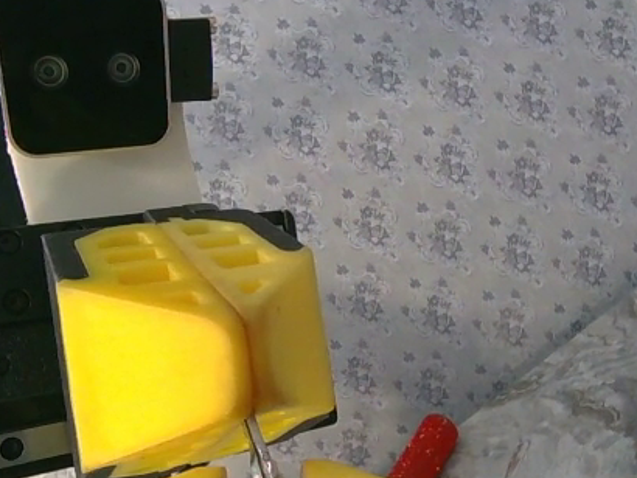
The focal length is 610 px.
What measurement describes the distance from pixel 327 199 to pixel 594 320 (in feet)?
1.140

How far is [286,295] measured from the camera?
0.103 m

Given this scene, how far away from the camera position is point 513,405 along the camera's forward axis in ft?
2.092

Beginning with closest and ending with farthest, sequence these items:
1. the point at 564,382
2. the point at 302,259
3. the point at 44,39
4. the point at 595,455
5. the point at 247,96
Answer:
the point at 302,259, the point at 44,39, the point at 595,455, the point at 564,382, the point at 247,96

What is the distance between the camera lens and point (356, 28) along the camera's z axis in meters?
0.697

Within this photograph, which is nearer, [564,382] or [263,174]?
[564,382]

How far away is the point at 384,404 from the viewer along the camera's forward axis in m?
0.716

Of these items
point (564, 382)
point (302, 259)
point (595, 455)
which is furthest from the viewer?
point (564, 382)

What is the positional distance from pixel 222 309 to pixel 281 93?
623mm

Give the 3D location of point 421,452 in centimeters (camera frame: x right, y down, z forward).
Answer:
(10.2, 21.2, 60.6)

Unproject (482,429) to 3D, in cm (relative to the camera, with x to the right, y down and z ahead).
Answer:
(16.8, 19.7, 63.7)

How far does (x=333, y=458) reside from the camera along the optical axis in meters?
0.712

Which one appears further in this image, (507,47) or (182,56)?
(507,47)

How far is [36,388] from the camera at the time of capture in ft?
0.491

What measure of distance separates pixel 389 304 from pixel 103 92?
1.912 ft

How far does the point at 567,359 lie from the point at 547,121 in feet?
0.885

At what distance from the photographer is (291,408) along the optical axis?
3.79 inches

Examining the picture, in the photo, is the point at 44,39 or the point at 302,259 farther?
the point at 44,39

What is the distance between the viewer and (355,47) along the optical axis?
69.8cm

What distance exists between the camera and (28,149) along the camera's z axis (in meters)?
0.155

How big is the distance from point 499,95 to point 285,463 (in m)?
0.493

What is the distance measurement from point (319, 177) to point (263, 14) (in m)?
0.192

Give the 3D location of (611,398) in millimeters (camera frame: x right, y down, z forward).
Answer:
(256, 140, 551)
